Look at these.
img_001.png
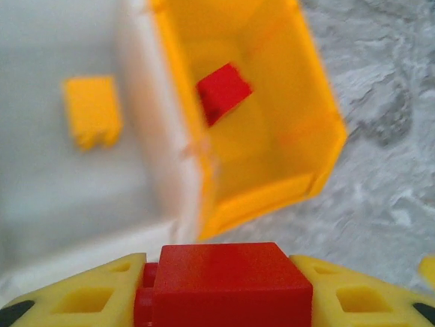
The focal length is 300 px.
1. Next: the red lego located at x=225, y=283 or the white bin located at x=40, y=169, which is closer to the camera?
the red lego
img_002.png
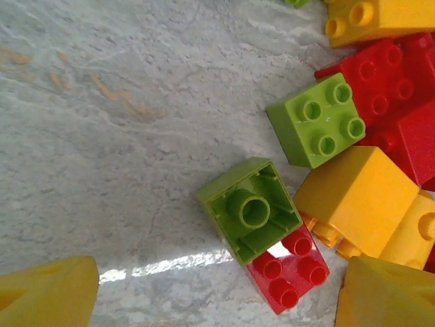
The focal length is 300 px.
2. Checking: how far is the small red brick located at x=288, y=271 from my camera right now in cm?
13 cm
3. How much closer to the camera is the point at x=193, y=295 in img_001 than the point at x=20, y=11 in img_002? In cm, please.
4 cm
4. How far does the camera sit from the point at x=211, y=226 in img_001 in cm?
20 cm
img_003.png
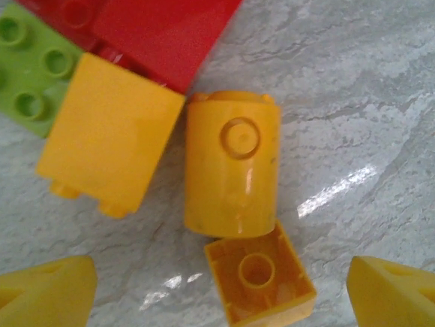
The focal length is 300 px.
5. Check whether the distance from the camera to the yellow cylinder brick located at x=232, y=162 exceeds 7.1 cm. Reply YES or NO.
YES
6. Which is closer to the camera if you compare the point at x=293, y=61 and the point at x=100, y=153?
the point at x=100, y=153
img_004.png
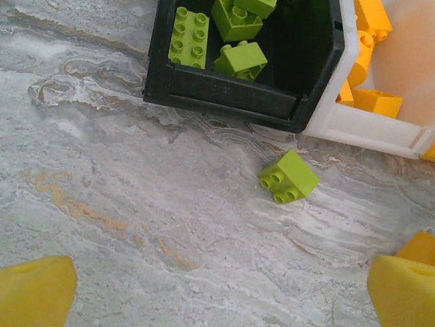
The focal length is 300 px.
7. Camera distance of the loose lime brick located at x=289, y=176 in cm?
20 cm
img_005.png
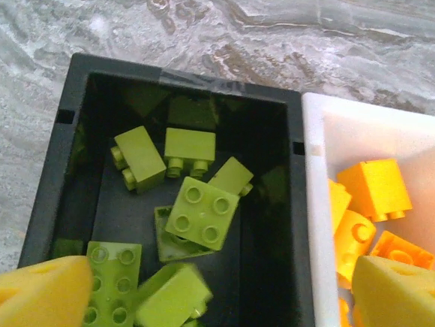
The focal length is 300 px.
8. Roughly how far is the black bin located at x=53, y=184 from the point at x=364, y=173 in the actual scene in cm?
19 cm
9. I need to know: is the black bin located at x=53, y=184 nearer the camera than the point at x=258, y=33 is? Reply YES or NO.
YES
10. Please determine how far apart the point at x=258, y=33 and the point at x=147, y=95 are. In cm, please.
17 cm
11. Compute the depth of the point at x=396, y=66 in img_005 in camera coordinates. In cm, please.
30 cm
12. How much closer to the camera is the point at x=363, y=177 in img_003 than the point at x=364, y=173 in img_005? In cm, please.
8 cm
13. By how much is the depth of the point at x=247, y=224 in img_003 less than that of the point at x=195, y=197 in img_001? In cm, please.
8 cm
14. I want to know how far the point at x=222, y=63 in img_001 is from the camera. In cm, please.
28 cm
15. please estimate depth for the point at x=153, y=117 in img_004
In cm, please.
22 cm
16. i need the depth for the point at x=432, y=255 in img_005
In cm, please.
19 cm
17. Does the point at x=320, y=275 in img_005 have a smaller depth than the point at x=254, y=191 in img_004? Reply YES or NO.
YES
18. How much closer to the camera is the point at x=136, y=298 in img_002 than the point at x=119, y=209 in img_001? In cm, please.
9 cm
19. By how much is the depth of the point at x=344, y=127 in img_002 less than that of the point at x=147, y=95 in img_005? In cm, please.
3 cm
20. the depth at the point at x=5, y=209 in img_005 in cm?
18 cm
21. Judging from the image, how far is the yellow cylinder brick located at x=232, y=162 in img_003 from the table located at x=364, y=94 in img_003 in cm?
7 cm
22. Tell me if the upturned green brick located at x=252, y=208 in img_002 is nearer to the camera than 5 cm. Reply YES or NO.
NO
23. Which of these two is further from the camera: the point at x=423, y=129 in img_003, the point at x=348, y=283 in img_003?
the point at x=423, y=129 in img_003
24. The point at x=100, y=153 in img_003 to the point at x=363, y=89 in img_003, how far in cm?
11 cm
